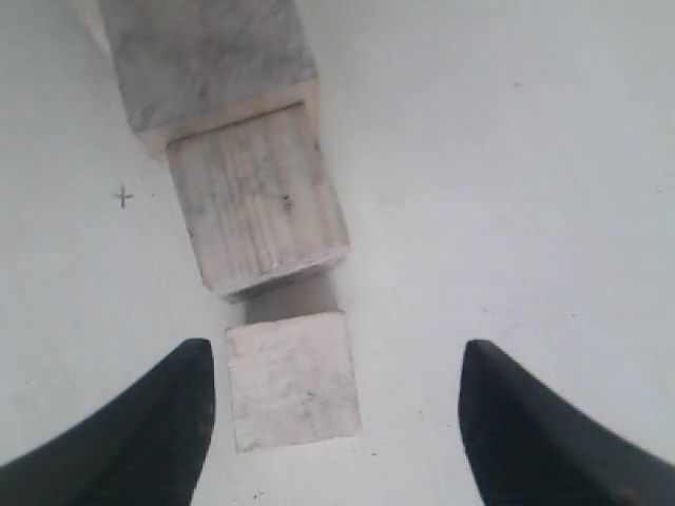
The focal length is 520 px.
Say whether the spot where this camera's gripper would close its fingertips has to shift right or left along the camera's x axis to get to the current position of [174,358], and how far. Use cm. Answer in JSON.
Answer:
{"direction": "left", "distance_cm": 3.1}

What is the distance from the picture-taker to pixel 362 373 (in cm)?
20.2

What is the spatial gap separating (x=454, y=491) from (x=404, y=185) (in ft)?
0.392

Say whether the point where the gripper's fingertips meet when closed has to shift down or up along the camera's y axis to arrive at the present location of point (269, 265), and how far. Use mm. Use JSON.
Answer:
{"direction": "up", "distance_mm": 22}

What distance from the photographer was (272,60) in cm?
16.1

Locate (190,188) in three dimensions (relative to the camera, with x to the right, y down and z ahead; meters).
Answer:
(-0.046, -0.014, 0.165)

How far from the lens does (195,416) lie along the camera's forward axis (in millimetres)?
104

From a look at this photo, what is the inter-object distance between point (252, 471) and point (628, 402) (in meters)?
0.146

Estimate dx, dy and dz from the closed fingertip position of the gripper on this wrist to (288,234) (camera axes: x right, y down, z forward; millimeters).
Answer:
(-14, -31, 42)

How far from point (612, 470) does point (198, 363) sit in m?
0.073

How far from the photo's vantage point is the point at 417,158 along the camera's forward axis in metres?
0.221

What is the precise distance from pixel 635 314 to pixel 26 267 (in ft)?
0.801

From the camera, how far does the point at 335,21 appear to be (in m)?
0.234

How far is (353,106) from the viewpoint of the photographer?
22.5 centimetres

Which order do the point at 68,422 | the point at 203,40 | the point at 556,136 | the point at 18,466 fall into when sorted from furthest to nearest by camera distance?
the point at 556,136
the point at 68,422
the point at 203,40
the point at 18,466

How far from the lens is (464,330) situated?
8.13 inches

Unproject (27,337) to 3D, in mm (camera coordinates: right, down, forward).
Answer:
(-119, 41, 203)

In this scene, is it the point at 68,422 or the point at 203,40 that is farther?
the point at 68,422

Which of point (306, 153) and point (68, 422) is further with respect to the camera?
point (68, 422)

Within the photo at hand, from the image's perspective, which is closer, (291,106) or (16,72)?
(291,106)

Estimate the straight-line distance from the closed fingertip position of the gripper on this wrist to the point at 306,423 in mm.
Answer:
27

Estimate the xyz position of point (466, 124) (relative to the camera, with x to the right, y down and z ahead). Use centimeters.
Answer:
(5.6, -4.7, 22.5)

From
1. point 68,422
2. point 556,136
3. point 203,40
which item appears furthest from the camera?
point 556,136

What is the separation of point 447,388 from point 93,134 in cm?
17.9

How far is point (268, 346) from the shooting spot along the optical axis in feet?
0.474

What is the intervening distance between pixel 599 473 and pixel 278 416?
8.8cm

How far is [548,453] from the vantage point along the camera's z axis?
0.251 ft
